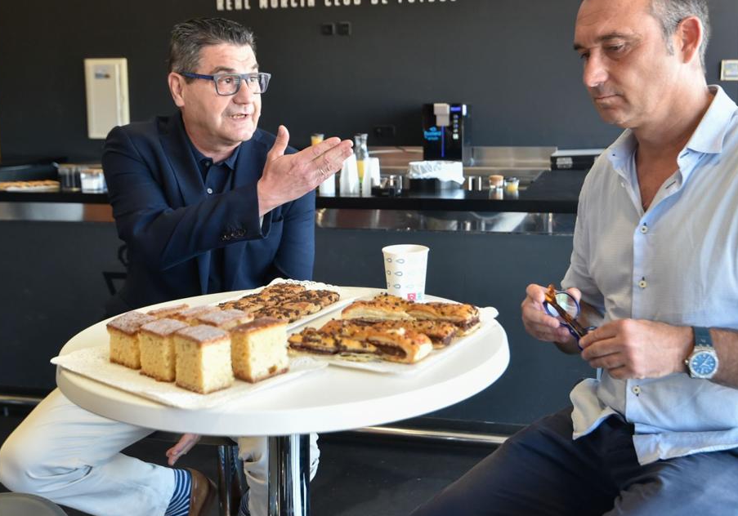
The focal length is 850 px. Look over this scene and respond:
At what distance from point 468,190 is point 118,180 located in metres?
1.73

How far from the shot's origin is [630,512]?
148cm

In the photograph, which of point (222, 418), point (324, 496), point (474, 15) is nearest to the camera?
point (222, 418)

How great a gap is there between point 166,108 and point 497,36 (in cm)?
245

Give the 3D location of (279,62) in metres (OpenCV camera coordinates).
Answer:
(-0.63, -1.39, 6.01)

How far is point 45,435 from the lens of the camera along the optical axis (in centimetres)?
219

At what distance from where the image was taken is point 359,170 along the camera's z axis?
389cm

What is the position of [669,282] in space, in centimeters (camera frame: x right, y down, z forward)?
(60, 5, 167)

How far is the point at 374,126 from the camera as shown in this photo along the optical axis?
5.93 m

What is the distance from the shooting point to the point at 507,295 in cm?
358

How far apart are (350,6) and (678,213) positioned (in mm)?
4507

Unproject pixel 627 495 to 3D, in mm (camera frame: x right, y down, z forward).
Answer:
(477, 440, 1550)

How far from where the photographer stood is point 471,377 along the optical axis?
1.55 m

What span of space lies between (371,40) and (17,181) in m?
2.52

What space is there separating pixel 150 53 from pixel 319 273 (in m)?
3.23

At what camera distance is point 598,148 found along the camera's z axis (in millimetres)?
5550

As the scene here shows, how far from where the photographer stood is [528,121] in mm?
5663

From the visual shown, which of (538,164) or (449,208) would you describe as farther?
(538,164)

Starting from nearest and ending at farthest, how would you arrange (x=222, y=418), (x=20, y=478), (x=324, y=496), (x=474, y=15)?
1. (x=222, y=418)
2. (x=20, y=478)
3. (x=324, y=496)
4. (x=474, y=15)

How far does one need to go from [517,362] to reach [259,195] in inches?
70.2

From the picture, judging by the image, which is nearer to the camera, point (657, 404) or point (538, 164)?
point (657, 404)

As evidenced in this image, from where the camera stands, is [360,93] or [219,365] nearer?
[219,365]

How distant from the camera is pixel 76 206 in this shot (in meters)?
3.95
